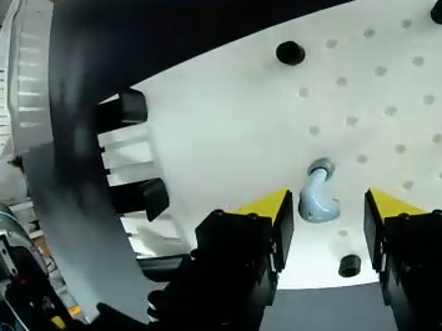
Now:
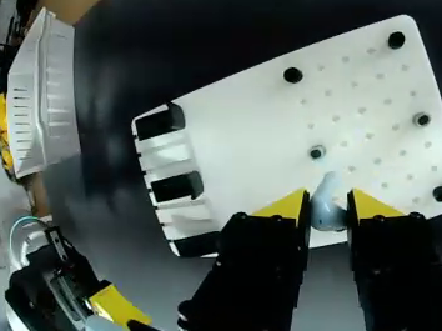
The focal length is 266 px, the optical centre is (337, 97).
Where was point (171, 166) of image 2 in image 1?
[134, 168]
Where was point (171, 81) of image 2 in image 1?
[143, 61]
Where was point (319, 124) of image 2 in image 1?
[325, 126]
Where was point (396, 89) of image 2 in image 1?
[441, 81]
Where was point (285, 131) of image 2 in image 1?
[275, 134]
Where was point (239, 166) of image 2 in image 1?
[212, 178]
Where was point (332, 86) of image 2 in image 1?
[348, 72]
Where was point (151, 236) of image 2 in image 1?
[120, 243]
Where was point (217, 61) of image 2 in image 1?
[193, 34]
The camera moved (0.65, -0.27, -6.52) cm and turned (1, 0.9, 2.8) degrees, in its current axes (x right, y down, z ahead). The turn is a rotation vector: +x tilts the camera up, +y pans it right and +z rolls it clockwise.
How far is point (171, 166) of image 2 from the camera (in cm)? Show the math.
Match in image 1: (134, 168)
Lens distortion: too large to triangulate
Depth by eye ≈ 21.5 cm
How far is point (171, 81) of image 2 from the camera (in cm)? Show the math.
Match in image 1: (143, 61)
Lens distortion: too large to triangulate
Depth by eye ≈ 22.7 cm
